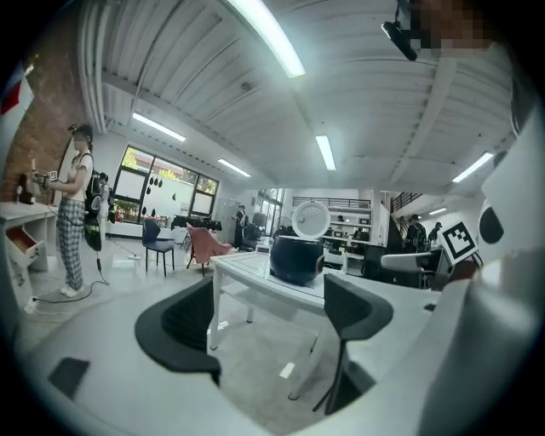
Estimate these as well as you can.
Q1. Find the rice cooker and give the pixel.
A1. 295,258

Q2. Order pixel 188,203 and pixel 238,111 by distance to the camera: which is closest?
A2. pixel 238,111

